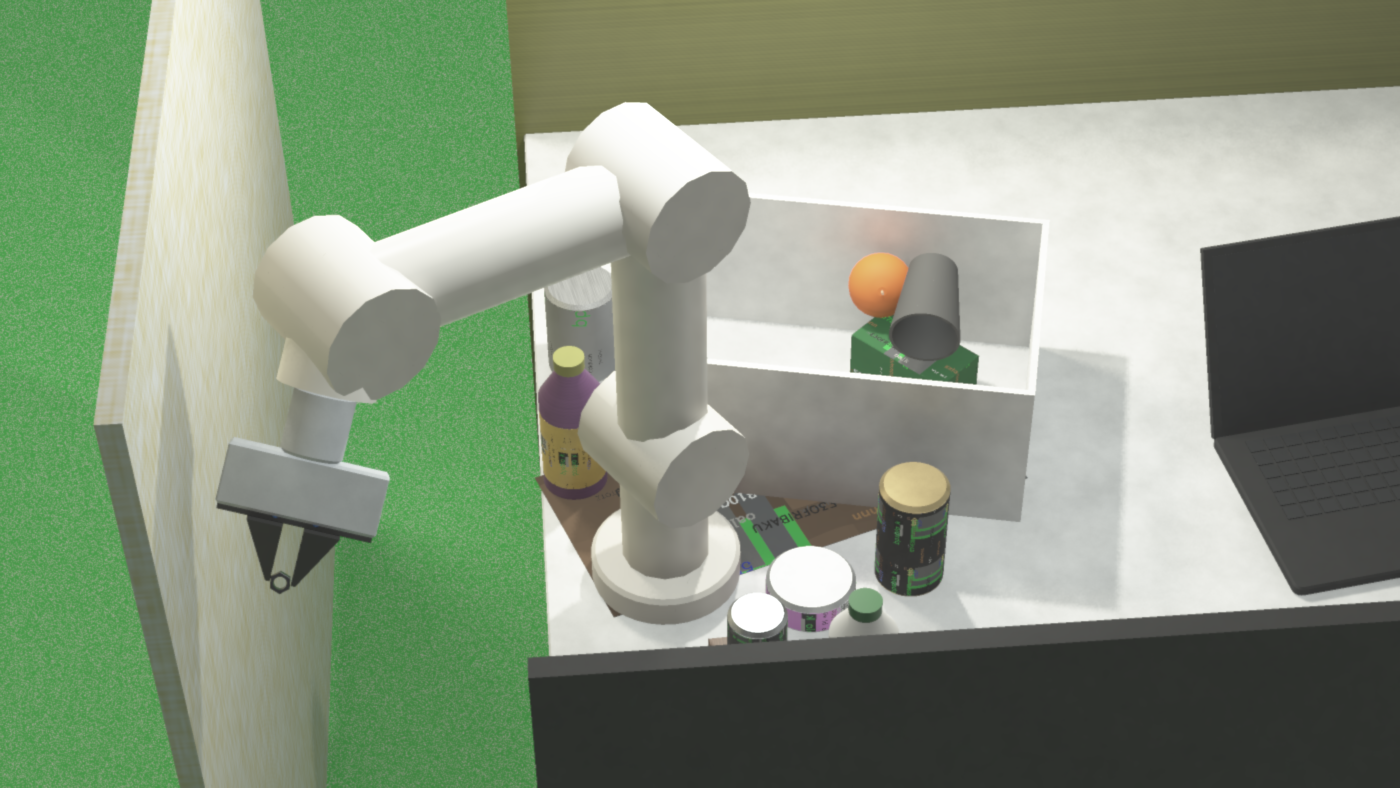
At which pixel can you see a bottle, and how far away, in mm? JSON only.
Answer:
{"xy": [563, 426], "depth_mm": 2424}

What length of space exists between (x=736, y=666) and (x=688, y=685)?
0.131 ft

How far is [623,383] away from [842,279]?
47.2 cm

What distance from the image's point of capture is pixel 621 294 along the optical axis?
7.030 ft

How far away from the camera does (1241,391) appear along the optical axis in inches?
99.39

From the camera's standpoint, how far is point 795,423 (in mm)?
2420

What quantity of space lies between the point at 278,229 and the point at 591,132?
2.782 ft

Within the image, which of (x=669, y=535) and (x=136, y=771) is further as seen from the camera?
(x=136, y=771)

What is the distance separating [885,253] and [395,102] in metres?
1.618

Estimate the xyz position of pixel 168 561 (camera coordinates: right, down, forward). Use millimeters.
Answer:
(-408, 129, 1938)

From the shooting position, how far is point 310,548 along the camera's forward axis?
6.760ft

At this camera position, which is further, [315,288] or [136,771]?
[136,771]

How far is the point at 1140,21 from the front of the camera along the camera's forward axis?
9.473 feet

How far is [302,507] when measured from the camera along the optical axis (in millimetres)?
2059

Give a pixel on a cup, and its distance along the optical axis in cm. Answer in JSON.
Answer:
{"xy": [928, 310], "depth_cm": 245.2}

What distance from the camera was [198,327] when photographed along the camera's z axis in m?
2.173

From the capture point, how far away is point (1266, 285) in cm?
250.1

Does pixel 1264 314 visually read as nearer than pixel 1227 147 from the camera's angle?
Yes

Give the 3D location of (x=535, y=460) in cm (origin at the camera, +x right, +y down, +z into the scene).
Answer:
(-22.2, 9.0, 339.9)
